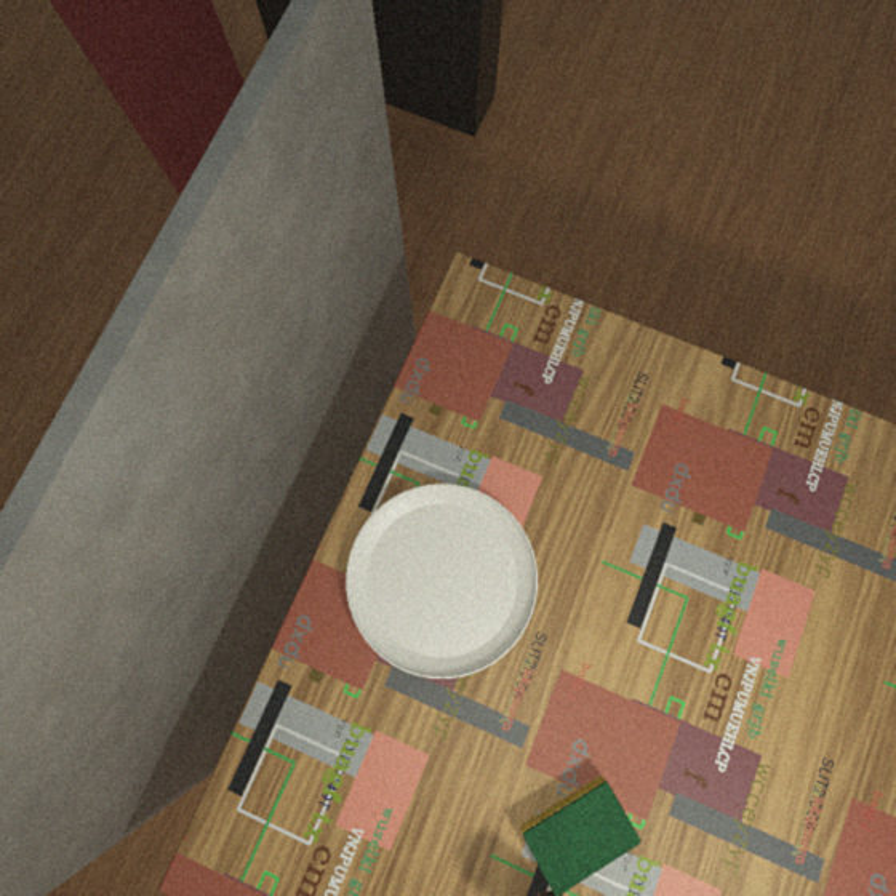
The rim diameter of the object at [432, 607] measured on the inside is 23.2 cm.
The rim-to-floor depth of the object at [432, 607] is 1.6 cm.
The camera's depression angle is 78 degrees.
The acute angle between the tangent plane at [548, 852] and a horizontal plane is 0 degrees.
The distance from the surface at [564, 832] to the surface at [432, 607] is 29.1 cm.
